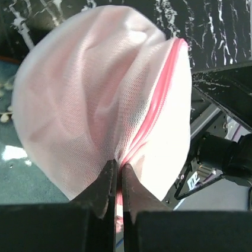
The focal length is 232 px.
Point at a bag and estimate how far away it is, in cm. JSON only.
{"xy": [93, 93], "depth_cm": 14.6}
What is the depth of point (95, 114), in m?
0.14
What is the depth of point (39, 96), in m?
0.16
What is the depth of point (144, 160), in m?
0.14
